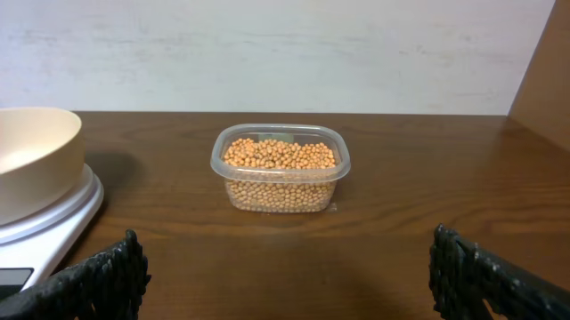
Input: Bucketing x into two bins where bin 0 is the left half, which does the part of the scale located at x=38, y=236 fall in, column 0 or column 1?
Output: Column 0
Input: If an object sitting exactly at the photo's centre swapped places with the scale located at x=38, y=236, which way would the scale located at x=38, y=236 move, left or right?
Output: Right
